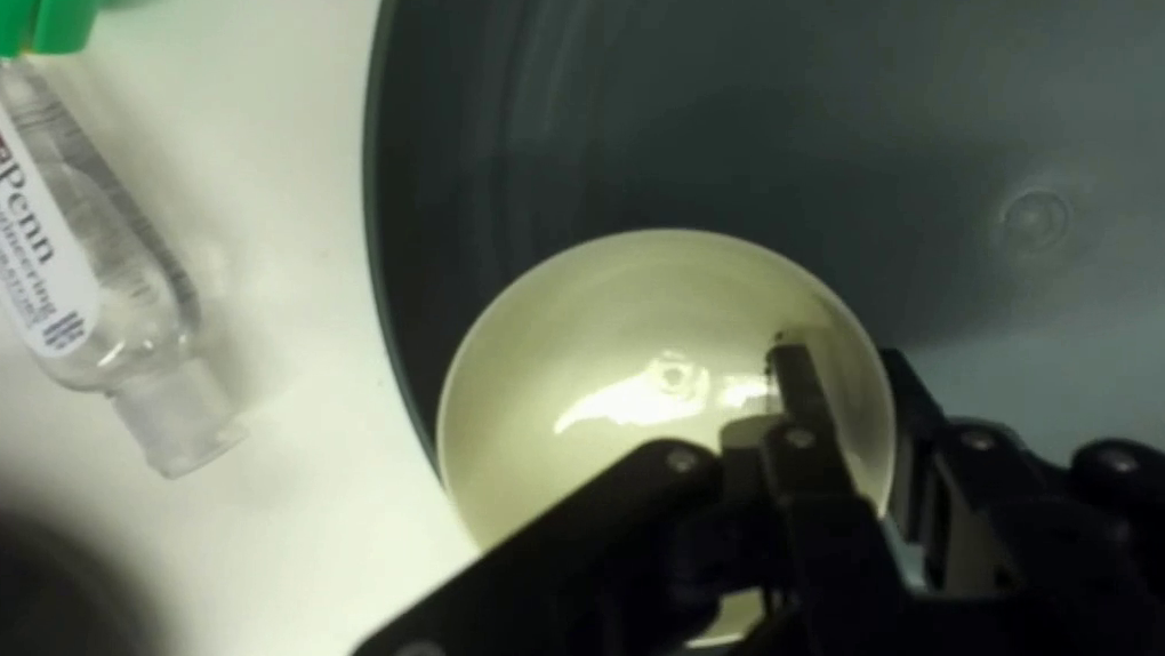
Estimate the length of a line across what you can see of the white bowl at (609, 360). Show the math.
Actual size: about 7.9 cm
Edges: (440, 403), (878, 357)
Size in pixels = sqrt((878 - 440)^2 + (403 - 357)^2) = 440 px
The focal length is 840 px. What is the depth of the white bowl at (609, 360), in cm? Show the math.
Distance from the camera = focal length * actual size / size in pixels = 840 * 7.9 / 440 = 15.1 cm
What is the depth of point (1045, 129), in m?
0.17
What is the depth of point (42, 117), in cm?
16.4
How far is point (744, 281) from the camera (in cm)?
15.4
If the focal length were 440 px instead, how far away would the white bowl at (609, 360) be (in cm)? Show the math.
Distance from the camera = focal length * actual size / size in pixels = 440 * 7.9 / 440 = 7.9 cm
